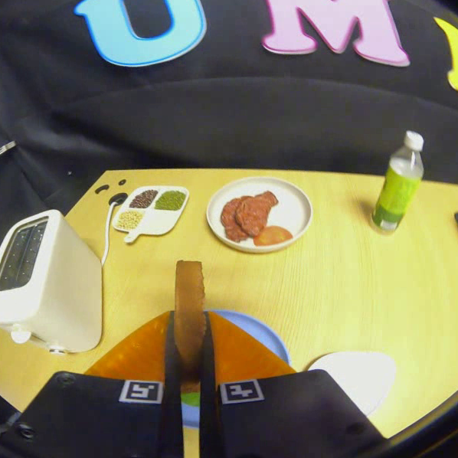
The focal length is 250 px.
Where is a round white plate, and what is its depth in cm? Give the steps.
Pixel: (289, 214)
Edge pixels: (207, 214), (312, 214)
Size in the image = 312 - 207 = 105 px
True size: about 20.2 cm
Distance = focal length * true size / size in the image = 250 * 20.2 / 105 = 48.1 cm
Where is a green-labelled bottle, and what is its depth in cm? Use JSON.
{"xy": [405, 171], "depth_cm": 26.7}
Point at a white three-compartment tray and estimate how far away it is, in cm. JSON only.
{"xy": [157, 224], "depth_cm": 50.8}
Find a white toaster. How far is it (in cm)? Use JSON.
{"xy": [41, 296], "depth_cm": 23.8}
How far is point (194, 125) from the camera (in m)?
0.604
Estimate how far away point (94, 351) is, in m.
0.320
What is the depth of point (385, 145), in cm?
46.2
